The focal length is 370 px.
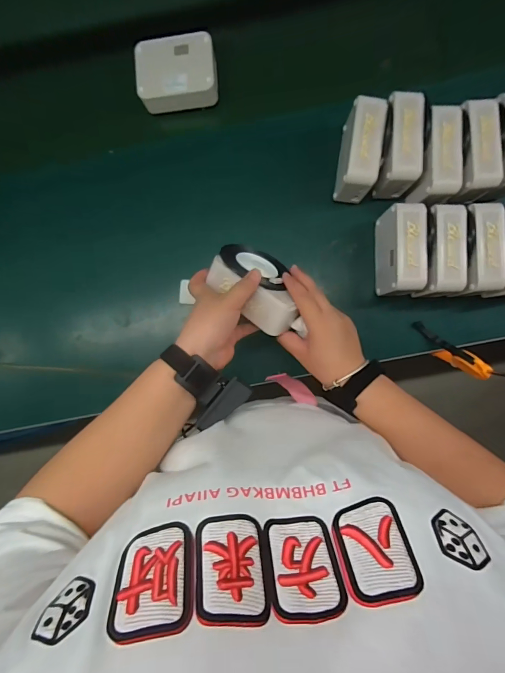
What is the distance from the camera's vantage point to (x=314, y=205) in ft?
2.236

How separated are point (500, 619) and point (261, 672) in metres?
0.120

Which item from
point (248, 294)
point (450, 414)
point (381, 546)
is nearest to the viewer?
point (381, 546)

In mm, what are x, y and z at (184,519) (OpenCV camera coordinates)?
(-41, 110, 220)

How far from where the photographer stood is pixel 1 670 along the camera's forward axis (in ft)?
0.565

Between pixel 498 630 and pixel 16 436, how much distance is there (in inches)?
48.23

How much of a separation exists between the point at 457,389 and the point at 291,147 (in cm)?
122.4

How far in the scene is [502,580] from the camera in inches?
7.71

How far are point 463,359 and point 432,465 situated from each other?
0.878ft

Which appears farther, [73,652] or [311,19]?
[311,19]

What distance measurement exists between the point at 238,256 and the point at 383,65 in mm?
452

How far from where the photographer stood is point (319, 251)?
0.629 meters

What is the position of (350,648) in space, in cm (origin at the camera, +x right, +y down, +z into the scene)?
(4.6, 14.6, 17.1)

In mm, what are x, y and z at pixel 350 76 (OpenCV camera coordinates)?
(171, -453, 638)

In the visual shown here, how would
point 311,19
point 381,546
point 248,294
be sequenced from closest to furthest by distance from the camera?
point 381,546 < point 248,294 < point 311,19

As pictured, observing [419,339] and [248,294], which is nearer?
[248,294]

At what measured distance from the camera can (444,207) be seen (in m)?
0.523

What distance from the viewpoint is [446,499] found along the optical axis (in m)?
0.236

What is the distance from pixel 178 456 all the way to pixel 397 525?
22.0cm

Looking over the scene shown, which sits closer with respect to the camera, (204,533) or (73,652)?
(73,652)

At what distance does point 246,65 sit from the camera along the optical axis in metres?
0.634

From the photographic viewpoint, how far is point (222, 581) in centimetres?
19.0

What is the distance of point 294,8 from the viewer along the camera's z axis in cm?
60.1
